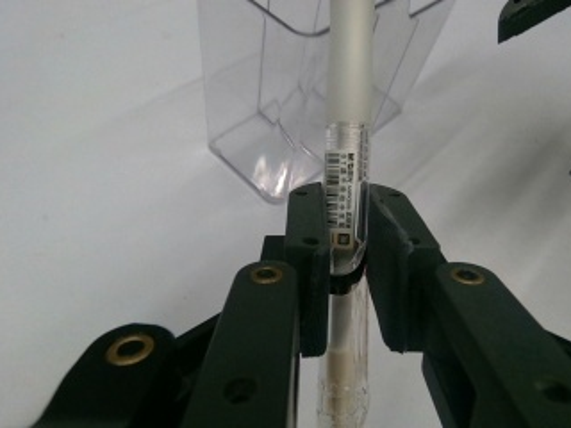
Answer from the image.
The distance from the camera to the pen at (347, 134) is 0.085 m.
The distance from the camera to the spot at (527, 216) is 0.228 m.
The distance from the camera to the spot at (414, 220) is 0.084 m.
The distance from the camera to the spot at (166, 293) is 0.181 m.
